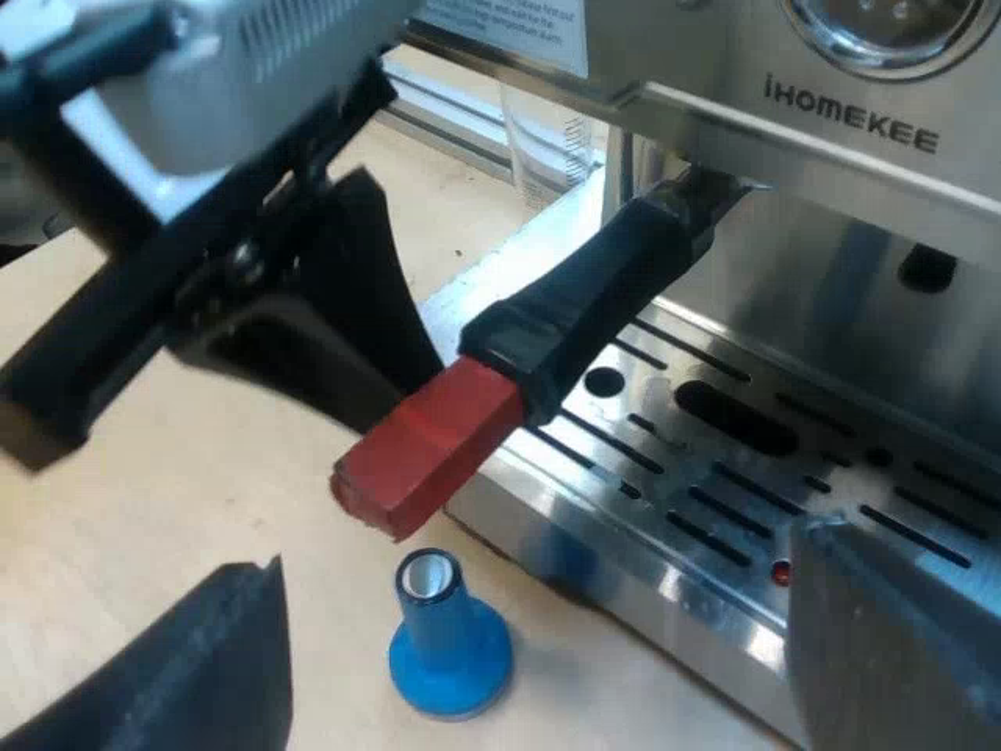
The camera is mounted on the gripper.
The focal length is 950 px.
Work out which of the holder and the espresso machine is closer to the camera. -> It looks like the holder is nearer.
Let me know whether the blue tamper exceeds 3 cm in width. -> yes
Tell me how far into the scene the blue tamper sits, measured from the camera. -> 35.2 cm, roughly.
Measure the straight-line distance from the table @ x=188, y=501 to the blue tamper @ x=446, y=634. -> Best guess: 17.8 cm.
